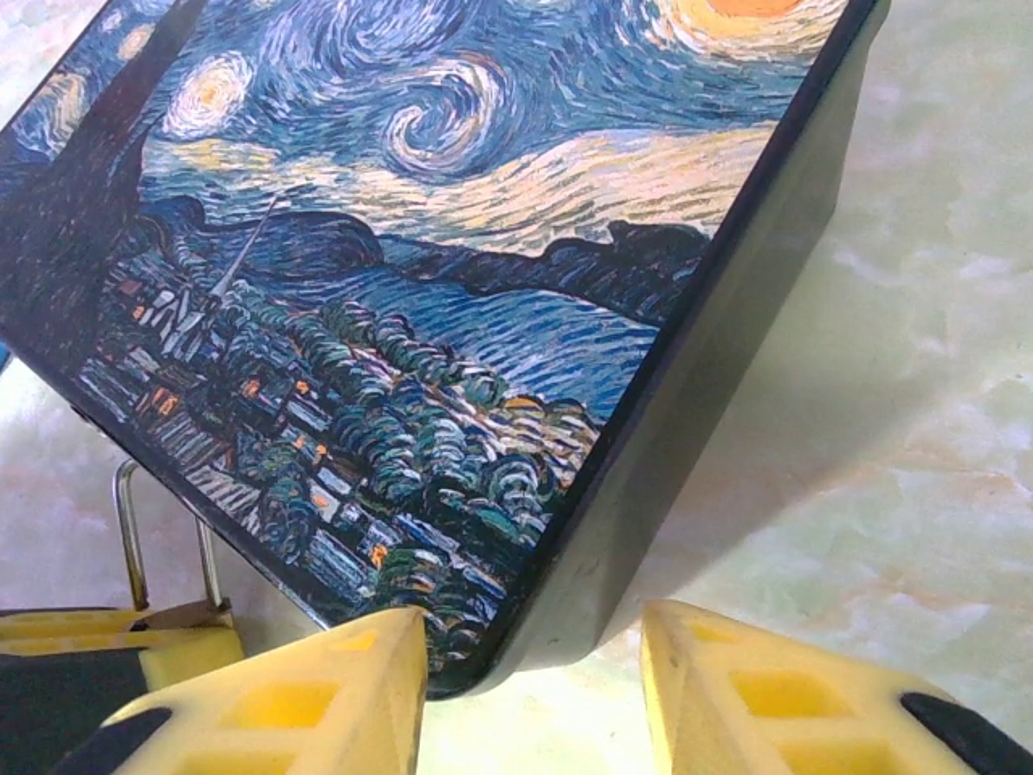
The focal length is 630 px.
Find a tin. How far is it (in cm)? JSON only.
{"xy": [452, 242], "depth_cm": 13.1}
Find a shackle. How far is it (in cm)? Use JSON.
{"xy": [126, 525], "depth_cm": 24.6}
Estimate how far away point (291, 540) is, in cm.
11.9
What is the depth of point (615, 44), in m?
0.14
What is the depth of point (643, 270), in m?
0.12
